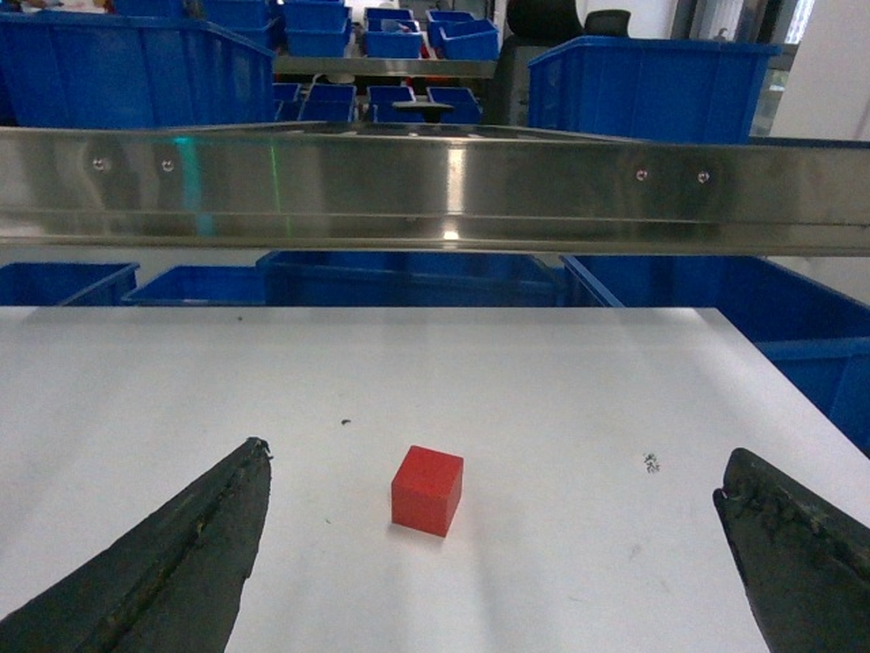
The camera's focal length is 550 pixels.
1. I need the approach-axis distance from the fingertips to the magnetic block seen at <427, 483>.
15.5 cm
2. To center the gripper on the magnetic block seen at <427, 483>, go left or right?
Left
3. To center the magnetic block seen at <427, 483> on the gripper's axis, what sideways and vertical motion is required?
2.2 cm left, 16.2 cm down
